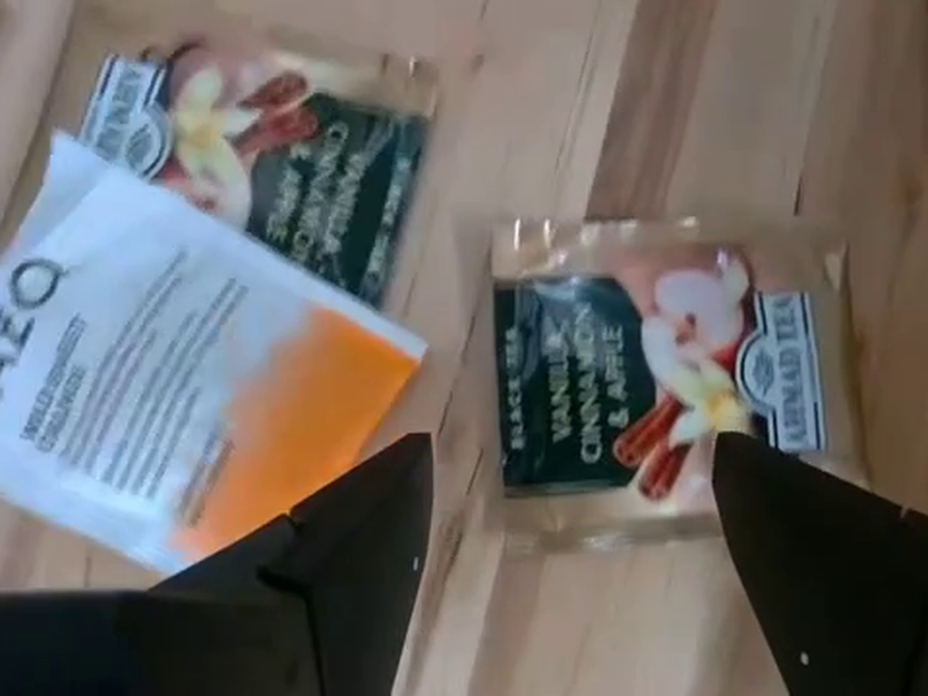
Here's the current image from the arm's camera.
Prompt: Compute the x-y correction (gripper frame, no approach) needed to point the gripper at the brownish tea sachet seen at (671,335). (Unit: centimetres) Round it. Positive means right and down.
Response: (2, -1)

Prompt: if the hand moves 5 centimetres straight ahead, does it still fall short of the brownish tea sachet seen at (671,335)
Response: no

